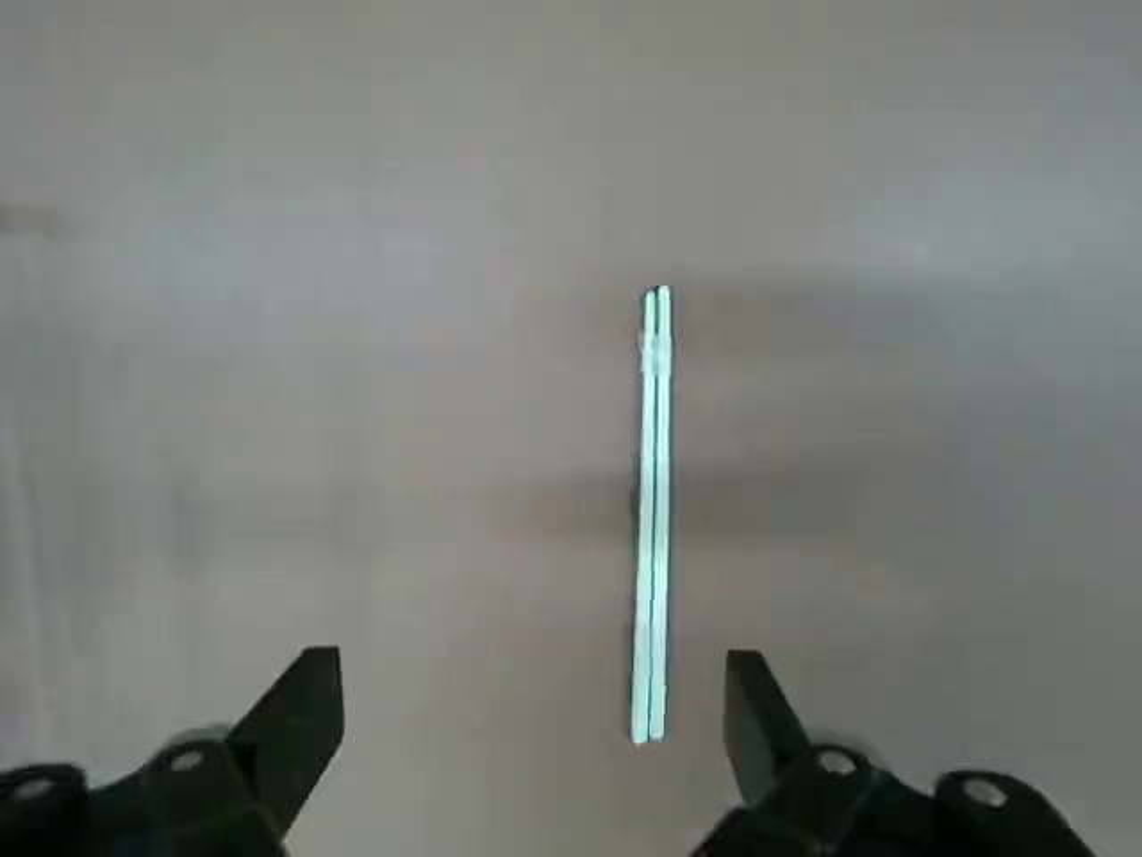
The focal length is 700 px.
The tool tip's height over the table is eighteen centimetres.
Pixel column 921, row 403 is zero centimetres above the table.
